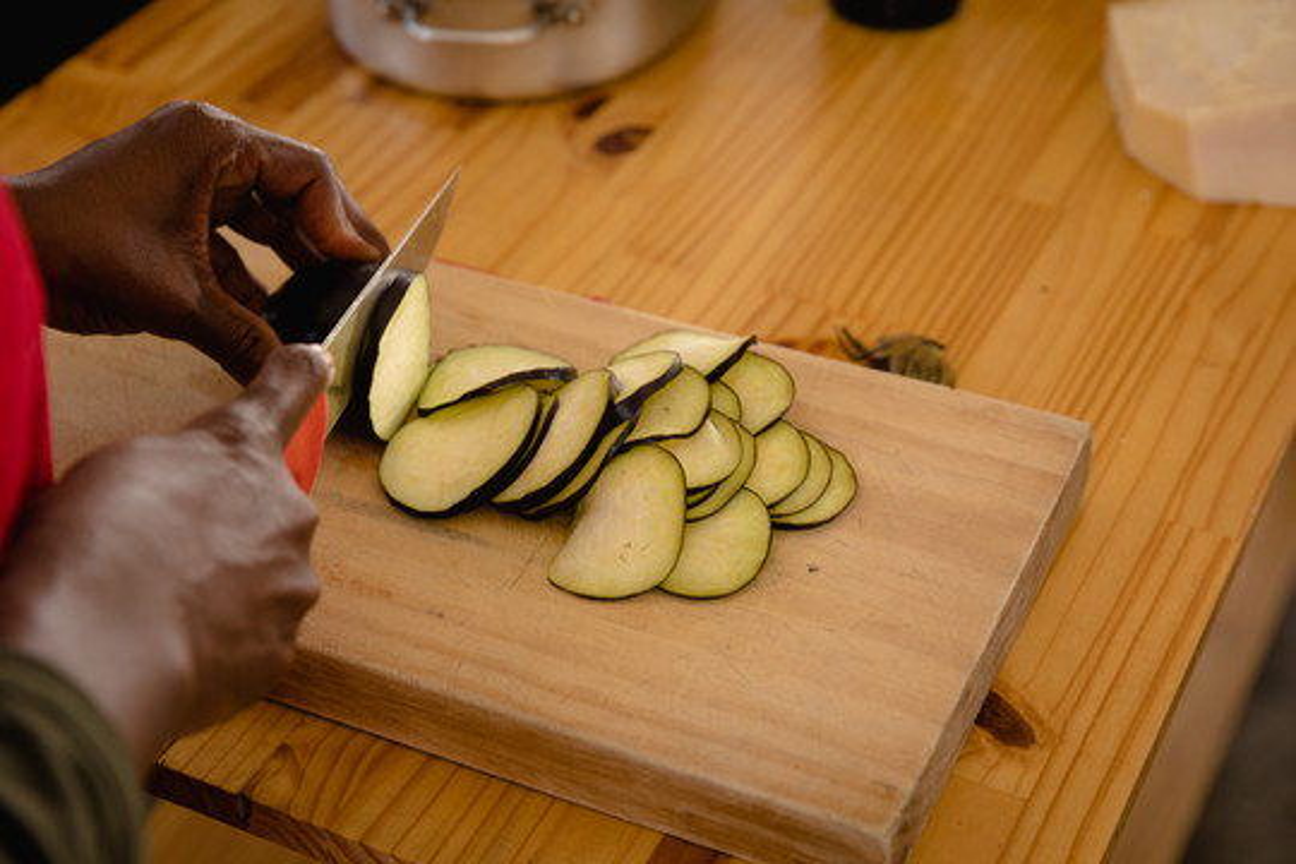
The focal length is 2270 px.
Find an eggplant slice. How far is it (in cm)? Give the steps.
Position in the image: (462, 452)
Endpoints: (387, 493), (541, 406)
Apparent size = √((541 − 387)² + (493 − 406)²) = 177 px
Actual size ≈ 7.7 cm
Distance from the camera = focal length × actual size / apparent size = 2270 × 7.7 / 177 = 98.8 cm
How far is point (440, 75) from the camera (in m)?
1.344
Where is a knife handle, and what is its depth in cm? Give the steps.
Position in the image: (308, 445)
Endpoints: (298, 486), (322, 397)
Apparent size = √((322 − 298)² + (486 − 397)²) = 92 px
Actual size ≈ 3.8 cm
Distance from the camera = focal length × actual size / apparent size = 2270 × 3.8 / 92 = 93.8 cm
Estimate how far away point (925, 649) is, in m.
0.932
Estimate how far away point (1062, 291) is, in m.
1.193
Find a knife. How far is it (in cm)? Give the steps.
Position in the image: (356, 327)
Endpoints: (289, 469), (454, 171)
Apparent size = √((454 − 289)² + (469 − 171)²) = 341 px
Actual size ≈ 15.0 cm
Distance from the camera = focal length × actual size / apparent size = 2270 × 15.0 / 341 = 99.9 cm
